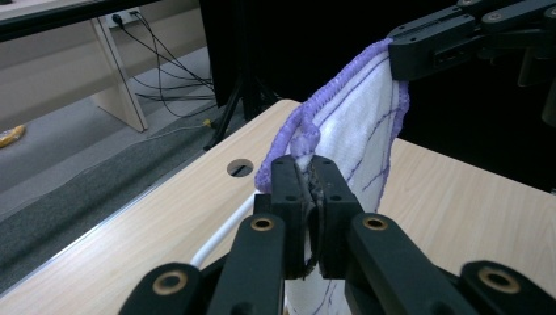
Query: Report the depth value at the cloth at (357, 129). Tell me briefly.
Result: About 14.4 cm.
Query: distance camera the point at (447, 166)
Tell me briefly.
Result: Depth: 50.7 cm.
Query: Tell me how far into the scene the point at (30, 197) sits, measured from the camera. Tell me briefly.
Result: The point at (30, 197) sits about 130.5 cm away.
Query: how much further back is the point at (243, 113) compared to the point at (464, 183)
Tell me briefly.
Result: About 124.7 cm.
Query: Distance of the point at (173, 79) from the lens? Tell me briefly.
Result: Estimated at 212.7 cm.
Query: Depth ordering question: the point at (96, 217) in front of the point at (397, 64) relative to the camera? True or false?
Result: false
